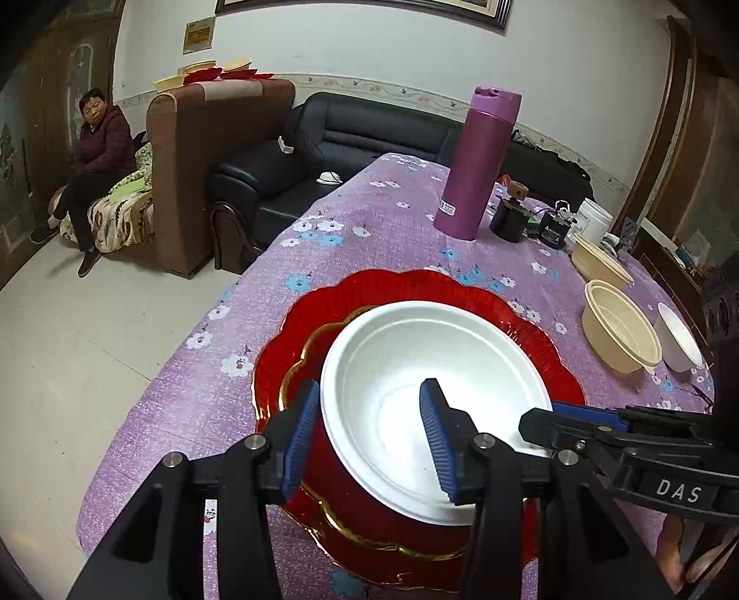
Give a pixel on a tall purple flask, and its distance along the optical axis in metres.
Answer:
(474,164), 0.319 metres

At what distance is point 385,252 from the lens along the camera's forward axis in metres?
0.308

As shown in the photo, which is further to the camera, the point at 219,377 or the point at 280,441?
the point at 219,377

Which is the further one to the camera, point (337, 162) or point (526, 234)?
point (337, 162)

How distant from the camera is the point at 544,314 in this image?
295 millimetres

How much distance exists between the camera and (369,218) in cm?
35.2

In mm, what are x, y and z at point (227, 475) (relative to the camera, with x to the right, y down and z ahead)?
(-38, 46, 59)

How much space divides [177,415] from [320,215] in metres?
0.269

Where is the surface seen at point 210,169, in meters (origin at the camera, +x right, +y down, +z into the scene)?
(-0.727, -0.605, 1.080)

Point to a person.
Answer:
(95, 150)

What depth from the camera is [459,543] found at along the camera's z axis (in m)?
0.094

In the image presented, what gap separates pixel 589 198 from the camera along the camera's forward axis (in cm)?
128.6

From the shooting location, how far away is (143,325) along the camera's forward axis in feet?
3.283

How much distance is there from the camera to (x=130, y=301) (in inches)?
42.00

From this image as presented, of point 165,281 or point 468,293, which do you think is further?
point 165,281

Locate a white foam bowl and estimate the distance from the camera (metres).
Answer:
(418, 361), 0.171 metres

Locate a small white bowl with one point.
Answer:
[678,337]

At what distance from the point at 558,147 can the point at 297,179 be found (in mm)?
1590

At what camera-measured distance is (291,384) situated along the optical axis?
146 millimetres

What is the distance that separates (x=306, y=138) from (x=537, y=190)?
130.7 centimetres
